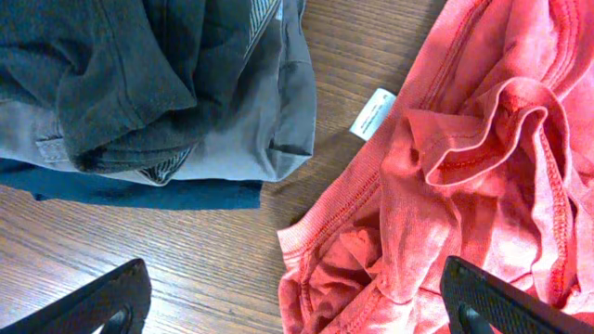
Prompt: Which half, bottom or top, does the cloth located at (465, 185) occupy after the frame is given a three-quarter turn anticlockwise?
Response: bottom

Prompt: The dark garment located at (85, 188) would fall on which page of a book spread, left or right, if the image is printed mirrored?
Response: right

